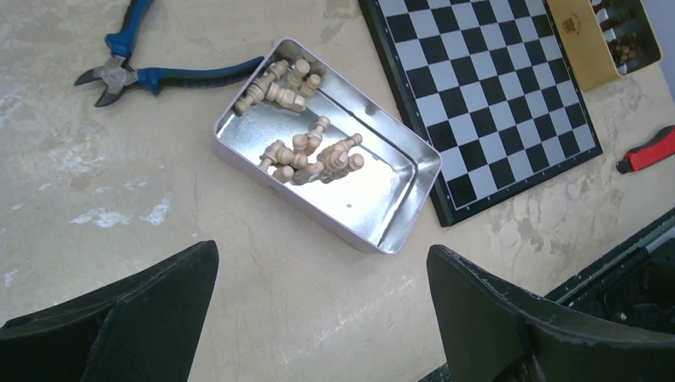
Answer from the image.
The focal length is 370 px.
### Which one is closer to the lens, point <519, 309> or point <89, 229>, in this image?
Point <519, 309>

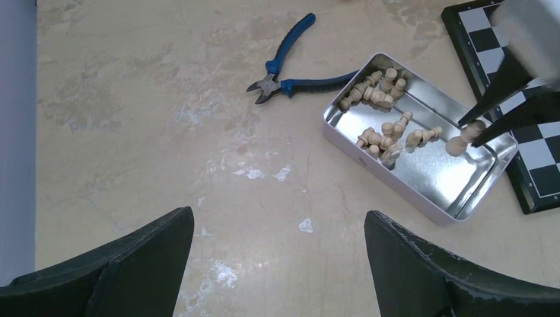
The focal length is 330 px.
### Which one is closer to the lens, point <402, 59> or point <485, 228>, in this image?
Point <485, 228>

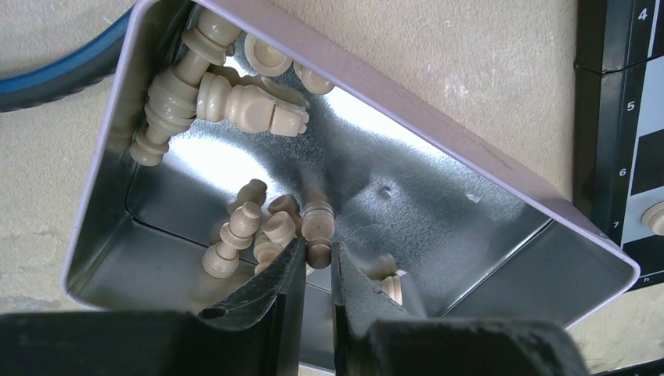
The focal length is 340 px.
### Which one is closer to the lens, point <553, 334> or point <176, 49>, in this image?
Point <553, 334>

